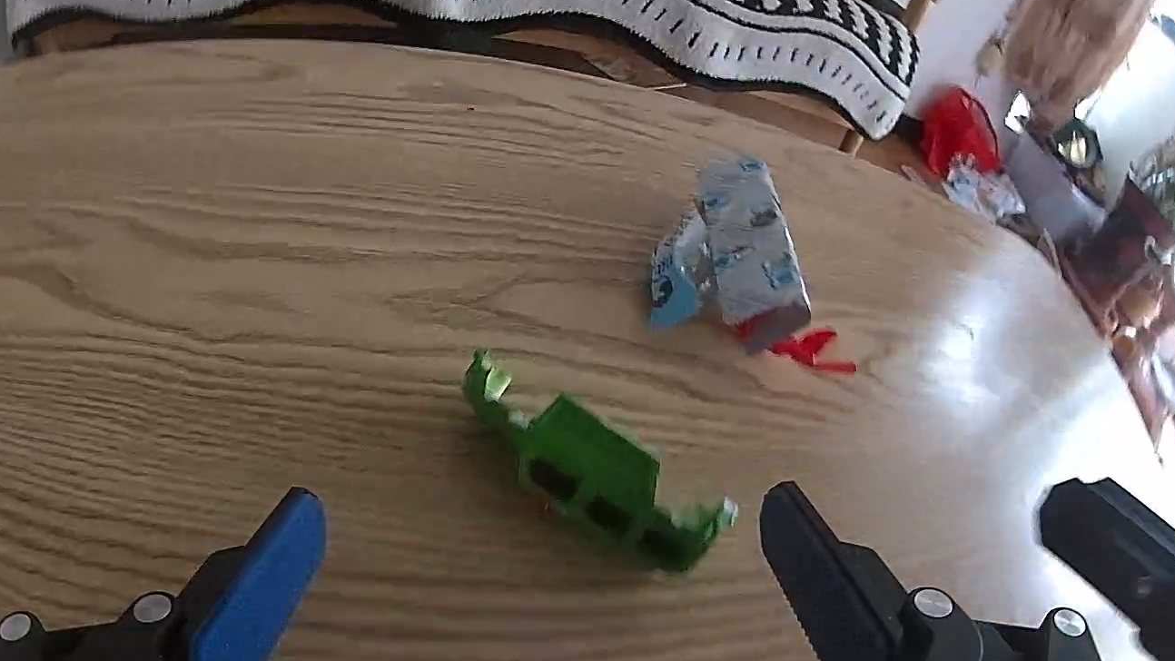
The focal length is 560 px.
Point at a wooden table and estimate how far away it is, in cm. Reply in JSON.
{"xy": [172, 292], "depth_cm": 16.8}
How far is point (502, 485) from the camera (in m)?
0.16
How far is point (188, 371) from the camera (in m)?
0.15
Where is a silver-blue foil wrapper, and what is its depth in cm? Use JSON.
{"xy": [743, 254], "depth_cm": 19.5}
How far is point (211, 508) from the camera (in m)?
0.13
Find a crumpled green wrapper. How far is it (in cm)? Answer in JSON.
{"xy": [594, 474], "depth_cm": 12.8}
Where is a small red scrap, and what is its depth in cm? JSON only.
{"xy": [803, 350], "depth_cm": 21.5}
